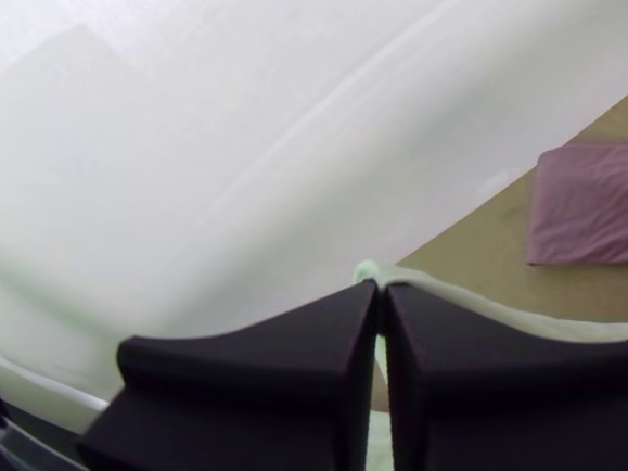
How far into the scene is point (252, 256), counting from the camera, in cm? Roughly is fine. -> Close to 57 cm.
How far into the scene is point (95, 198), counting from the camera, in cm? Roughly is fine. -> Close to 48 cm.
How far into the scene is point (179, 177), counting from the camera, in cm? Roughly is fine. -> Close to 47 cm.
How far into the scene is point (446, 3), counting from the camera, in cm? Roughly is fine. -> Close to 33 cm.
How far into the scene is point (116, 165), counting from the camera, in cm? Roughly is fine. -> Close to 44 cm.
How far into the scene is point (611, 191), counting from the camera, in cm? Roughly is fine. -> Close to 29 cm.
